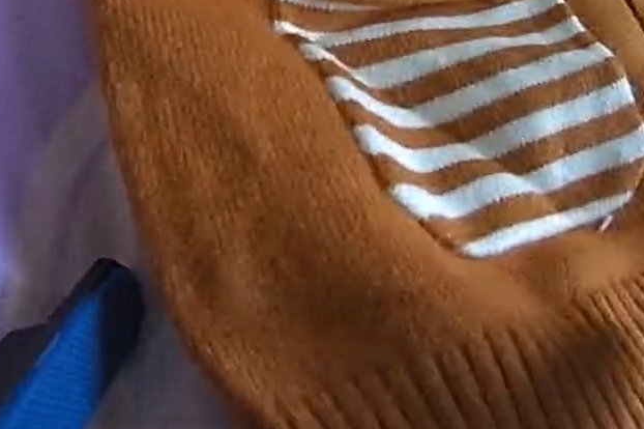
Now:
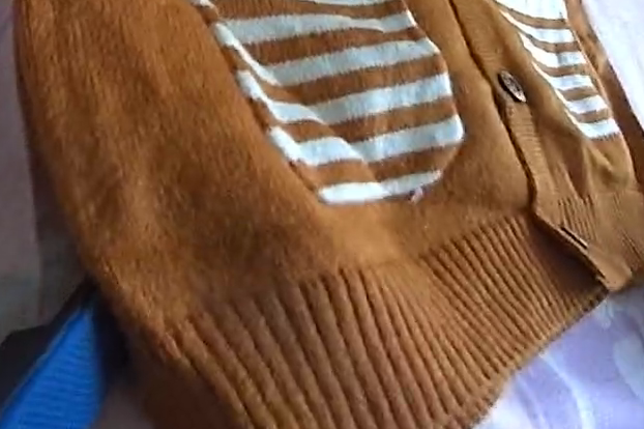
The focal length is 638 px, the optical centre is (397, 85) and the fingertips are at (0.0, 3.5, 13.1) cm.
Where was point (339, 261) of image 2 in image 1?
[482, 323]
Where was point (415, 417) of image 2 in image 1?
out of view
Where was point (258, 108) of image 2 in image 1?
[379, 163]
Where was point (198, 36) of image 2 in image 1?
[307, 94]
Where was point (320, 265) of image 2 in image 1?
[457, 330]
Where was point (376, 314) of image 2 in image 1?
[534, 375]
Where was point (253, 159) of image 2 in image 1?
[369, 220]
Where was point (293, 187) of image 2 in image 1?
[421, 246]
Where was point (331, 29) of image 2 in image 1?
[481, 54]
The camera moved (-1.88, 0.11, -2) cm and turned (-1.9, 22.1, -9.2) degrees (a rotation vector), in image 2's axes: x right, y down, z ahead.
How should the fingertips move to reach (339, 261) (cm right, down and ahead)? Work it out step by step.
In image 1: (482, 323)
Lens distortion: large, but it has little effect on this depth
With the camera's turn undone = (482, 323) rotated by (1.9, -22.1, 9.2) degrees = (194, 297)
Disparity in x = 194 − 339 = -145 px
Pixels from centre = 194 − 397 = -203 px
Depth = (focal length × move right − pixels from centre × move ahead) / disparity = (638 × (-1.88) − (-203) × (-2)) / (-145) = (-1199.44 − 406) / (-145) = -1605.44 / (-145) = 11.1 cm
Right of the camera = (x − centre x) × depth / focal length = (339 − 397) × 11.1 / 638 = -1.0 cm
Down from the camera = (y − centre y) × depth / focal length = (261 − 85) × 11.1 / 638 = 3.1 cm
From the fingertips = (right, down, depth) − fingertips = (-1.0, 3.1, 11.1) − (0.0, 3.5, 13.1) = (-1.0, -0.4, -2.0) cm
Is that point where the fingertips would close? yes
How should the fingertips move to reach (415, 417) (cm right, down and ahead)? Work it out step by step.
In image 1: out of view, so can't triangulate
Depth ≈ 11.2 cm
Right of the camera ≈ 0.4 cm
Down from the camera ≈ 6.4 cm
From the fingertips = (right, down, depth) − fingertips = (0.4, 6.4, 11.2) − (0.0, 3.5, 13.1) = (0.4, 2.9, -1.9) cm
Is that point where the fingertips would close? no
